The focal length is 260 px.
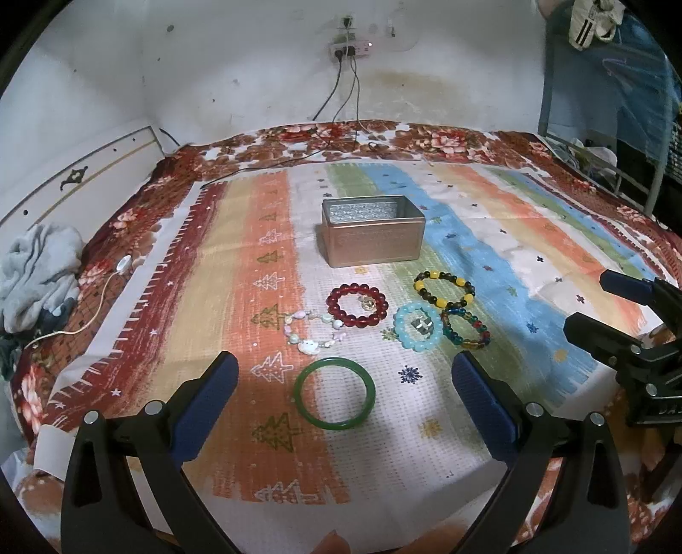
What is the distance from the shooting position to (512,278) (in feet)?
1.141

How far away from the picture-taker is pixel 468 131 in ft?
3.290

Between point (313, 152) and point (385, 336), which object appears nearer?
point (385, 336)

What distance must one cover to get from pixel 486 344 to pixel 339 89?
1169 mm

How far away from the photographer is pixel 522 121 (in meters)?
1.044

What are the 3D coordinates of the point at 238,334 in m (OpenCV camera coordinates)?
(-0.122, 0.060, 0.275)

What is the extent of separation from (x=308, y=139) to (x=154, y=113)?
0.819 meters

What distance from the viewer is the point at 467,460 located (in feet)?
0.557

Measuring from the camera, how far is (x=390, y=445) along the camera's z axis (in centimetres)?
18.8

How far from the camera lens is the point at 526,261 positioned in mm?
382

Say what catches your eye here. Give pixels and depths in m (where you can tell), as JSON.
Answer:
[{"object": "red bead bracelet", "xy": [356, 305]}, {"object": "floral blanket", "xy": [426, 136], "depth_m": 0.970}, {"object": "striped cloth", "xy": [511, 238], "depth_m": 0.451}, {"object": "white cable", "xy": [102, 298]}, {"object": "pale shell bracelet", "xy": [313, 333]}, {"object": "metal rack", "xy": [597, 162]}]

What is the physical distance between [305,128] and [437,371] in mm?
1122

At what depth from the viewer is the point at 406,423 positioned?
0.204m

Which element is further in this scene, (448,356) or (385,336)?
(385,336)

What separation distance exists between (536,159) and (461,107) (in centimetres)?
45.6

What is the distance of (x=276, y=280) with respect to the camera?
1.155ft

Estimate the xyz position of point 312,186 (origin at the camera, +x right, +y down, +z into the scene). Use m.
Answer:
(-0.084, -0.240, 0.627)

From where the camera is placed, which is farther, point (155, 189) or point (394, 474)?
point (155, 189)
